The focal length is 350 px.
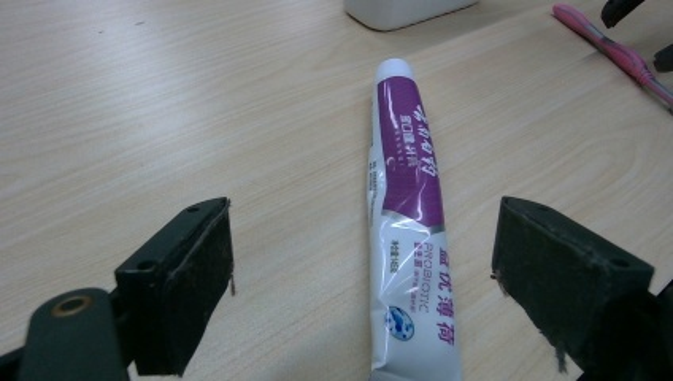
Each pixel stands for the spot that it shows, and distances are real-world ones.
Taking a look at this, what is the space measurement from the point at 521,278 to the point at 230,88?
228 millimetres

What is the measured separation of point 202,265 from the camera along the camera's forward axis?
7.8 centimetres

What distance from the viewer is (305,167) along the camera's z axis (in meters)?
0.204

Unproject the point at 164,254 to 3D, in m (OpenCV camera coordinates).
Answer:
(-0.034, 0.013, 0.067)

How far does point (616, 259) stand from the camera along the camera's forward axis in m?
0.066

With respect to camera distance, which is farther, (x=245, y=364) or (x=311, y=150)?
(x=311, y=150)

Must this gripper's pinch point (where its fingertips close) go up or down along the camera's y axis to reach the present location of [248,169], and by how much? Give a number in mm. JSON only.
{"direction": "up", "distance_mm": 20}

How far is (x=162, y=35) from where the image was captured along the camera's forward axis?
29.8 cm

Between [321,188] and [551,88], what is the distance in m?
0.203

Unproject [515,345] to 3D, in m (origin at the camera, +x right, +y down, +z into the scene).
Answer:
(0.075, 0.065, 0.144)

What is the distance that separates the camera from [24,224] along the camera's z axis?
0.569ft

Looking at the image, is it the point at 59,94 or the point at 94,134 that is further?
the point at 59,94

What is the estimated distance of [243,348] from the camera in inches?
5.52

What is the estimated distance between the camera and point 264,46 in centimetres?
29.0

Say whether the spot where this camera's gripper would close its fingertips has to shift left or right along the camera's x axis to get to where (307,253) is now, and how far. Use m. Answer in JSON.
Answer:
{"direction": "left", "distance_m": 0.024}

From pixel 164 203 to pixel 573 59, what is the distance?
335 millimetres

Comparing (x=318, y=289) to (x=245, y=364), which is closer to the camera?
(x=245, y=364)

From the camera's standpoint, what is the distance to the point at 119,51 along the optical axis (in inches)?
11.00

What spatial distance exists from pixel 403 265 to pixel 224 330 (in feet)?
0.262

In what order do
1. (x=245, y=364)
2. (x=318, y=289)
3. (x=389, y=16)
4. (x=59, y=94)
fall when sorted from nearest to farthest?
1. (x=245, y=364)
2. (x=318, y=289)
3. (x=59, y=94)
4. (x=389, y=16)

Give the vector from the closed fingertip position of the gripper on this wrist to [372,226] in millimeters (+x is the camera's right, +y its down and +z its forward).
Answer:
(7, 9, 51)

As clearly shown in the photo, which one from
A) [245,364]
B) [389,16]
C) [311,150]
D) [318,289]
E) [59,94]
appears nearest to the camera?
[245,364]

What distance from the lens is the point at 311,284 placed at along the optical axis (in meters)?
0.159

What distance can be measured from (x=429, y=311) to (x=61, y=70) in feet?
1.013

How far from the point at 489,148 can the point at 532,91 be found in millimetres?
82

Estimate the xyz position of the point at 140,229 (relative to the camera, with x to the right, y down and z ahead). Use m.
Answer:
(-0.100, 0.020, 0.174)

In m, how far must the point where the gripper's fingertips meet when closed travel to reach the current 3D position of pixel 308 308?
0.063
